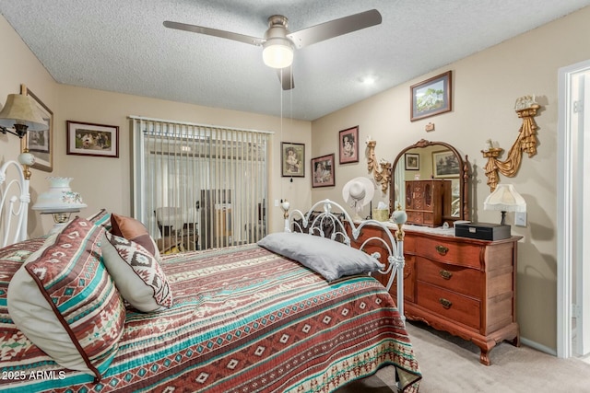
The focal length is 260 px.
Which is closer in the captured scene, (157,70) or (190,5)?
(190,5)

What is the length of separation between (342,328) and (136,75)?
10.5 ft

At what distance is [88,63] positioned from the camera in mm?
2623

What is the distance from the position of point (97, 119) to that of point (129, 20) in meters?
1.87

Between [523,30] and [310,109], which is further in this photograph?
[310,109]

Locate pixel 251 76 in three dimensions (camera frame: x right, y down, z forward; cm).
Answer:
(-49, -134, 295)

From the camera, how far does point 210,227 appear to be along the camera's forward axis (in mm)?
3871

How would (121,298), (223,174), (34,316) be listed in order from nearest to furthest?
1. (34,316)
2. (121,298)
3. (223,174)

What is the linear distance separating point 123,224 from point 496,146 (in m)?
3.00

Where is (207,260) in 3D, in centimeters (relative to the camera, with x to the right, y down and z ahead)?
(-68, 50, 206)

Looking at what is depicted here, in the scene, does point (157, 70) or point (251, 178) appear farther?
point (251, 178)

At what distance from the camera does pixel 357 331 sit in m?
1.48

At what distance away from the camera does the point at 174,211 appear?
3.66 meters

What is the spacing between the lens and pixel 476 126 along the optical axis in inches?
99.0

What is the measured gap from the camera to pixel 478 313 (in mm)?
2039

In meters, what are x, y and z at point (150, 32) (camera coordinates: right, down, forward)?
(-1.15, -1.31, 2.11)

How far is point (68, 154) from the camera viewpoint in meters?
3.19

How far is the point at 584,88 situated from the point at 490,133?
0.63m

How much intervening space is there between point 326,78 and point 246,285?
246 cm

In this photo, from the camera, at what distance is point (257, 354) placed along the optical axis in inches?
45.7

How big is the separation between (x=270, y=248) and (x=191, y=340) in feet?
4.08

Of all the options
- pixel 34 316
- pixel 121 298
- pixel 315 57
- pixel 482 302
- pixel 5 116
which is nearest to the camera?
pixel 34 316

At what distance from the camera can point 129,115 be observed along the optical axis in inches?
136
